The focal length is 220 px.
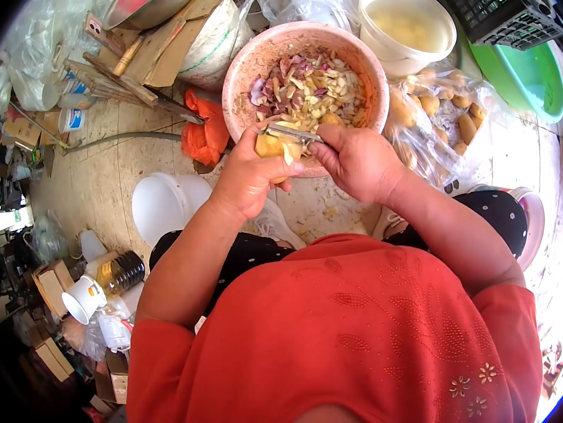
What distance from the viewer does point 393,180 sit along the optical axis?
0.213m

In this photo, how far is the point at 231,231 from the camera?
0.261 m

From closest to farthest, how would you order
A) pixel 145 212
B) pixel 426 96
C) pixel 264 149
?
1. pixel 264 149
2. pixel 426 96
3. pixel 145 212

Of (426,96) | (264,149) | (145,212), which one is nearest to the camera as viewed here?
(264,149)

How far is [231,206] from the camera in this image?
0.239 metres

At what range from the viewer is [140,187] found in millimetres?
554

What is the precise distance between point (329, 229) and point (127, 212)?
3.032 feet

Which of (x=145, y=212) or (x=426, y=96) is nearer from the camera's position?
(x=426, y=96)

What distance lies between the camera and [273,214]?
25.58 inches

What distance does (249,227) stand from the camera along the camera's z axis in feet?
2.397

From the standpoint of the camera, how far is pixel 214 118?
622mm

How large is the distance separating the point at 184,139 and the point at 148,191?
23.4cm

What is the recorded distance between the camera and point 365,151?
212 mm

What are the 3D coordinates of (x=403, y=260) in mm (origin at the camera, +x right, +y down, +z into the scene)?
(119, 49, 186)

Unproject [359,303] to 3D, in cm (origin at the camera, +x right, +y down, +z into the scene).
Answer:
(6.7, 8.0, 16.9)

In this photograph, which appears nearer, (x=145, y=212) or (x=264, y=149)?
(x=264, y=149)

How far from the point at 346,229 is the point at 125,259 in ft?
3.250

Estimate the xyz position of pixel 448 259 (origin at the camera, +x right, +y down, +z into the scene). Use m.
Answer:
(0.188, 0.057, 0.188)

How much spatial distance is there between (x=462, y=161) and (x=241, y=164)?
1.827ft

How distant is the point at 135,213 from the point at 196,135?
0.331 meters

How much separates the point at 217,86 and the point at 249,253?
0.519m

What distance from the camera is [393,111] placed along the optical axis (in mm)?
484
